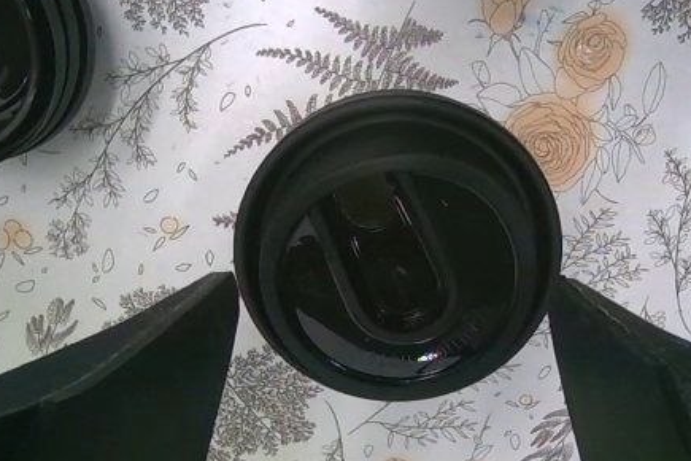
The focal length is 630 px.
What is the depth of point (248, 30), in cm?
23.8
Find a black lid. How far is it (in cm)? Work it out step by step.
Pixel: (399, 229)
Edges: (286, 358), (509, 135)
Size in pixels = sqrt((509 - 286)^2 + (358 - 135)^2) = 315 px
Actual size ≈ 8.4 cm
Depth = focal length * actual size / size in pixels = 630 * 8.4 / 315 = 16.8 cm
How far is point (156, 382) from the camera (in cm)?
10.2
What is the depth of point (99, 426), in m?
0.083
